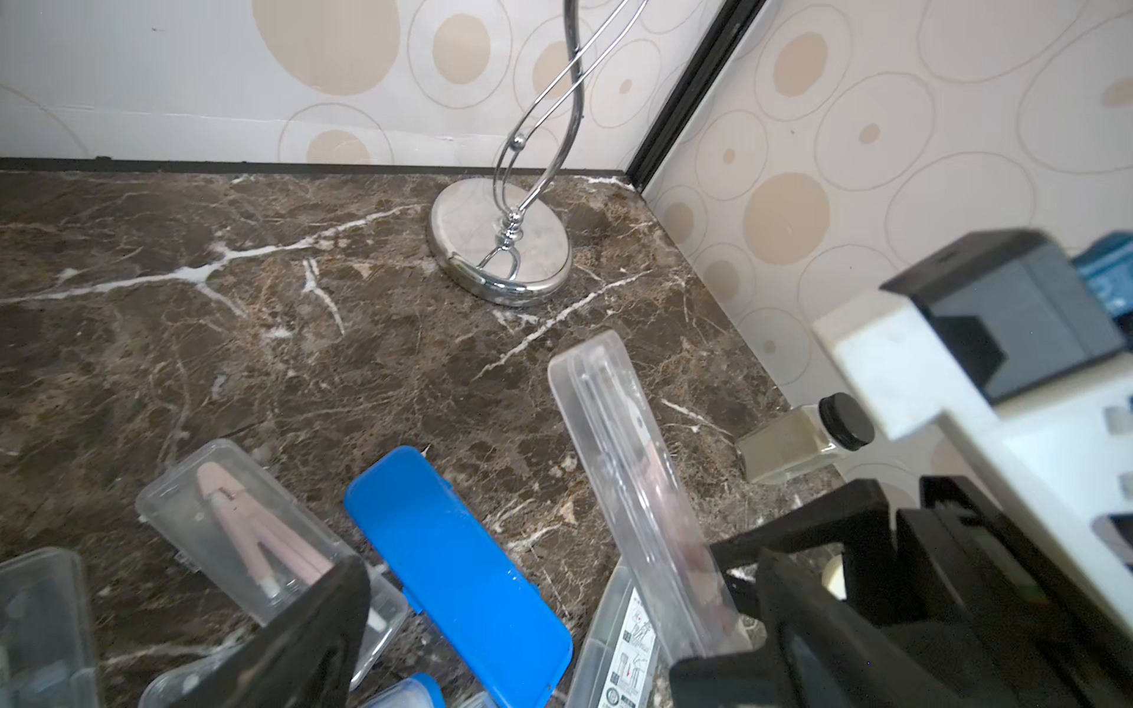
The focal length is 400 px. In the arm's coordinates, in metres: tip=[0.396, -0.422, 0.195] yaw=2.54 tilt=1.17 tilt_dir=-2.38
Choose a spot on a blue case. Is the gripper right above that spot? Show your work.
Blue case: at (462, 581)
Where the gripper would land: (427, 634)
Error right in the picture ≈ 0.011 m
Error up in the picture ≈ 0.022 m
Picture right, in the arm's axes = (cos(yaw), sin(yaw)) = (cos(2.54), sin(2.54)) = (-0.824, 0.566)
Picture up, in the arm's axes = (-sin(yaw), cos(yaw)) = (-0.566, -0.824)
Move = error right * picture right + error up * picture up = 0.011 * (-0.824, 0.566) + 0.022 * (-0.566, -0.824) = (-0.022, -0.012) m
New position = tip + move = (0.396, -0.422) + (-0.022, -0.012) = (0.374, -0.434) m
Distance to move = sqrt((-0.022)^2 + (-0.012)^2) = 0.025 m
Lined up (within 0.02 m)? 0.025 >= 0.02, so no
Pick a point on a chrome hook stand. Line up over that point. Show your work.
Chrome hook stand: at (481, 229)
Where the gripper would land: (427, 634)
Error right in the picture ≈ -0.014 m (measured in the arm's xy plane; from this camera angle, the point appears right of the landing spot)
Error up in the picture ≈ 0.292 m
Picture right, in the arm's axes = (cos(yaw), sin(yaw)) = (cos(2.54), sin(2.54)) = (-0.824, 0.566)
Picture up, in the arm's axes = (-sin(yaw), cos(yaw)) = (-0.566, -0.824)
Move = error right * picture right + error up * picture up = -0.014 * (-0.824, 0.566) + 0.292 * (-0.566, -0.824) = (-0.154, -0.249) m
New position = tip + move = (0.396, -0.422) + (-0.154, -0.249) = (0.242, -0.671) m
Distance to move = sqrt((-0.154)^2 + (-0.249)^2) = 0.293 m
Lined up before moving (within 0.02 m)? 0.293 >= 0.02, so no
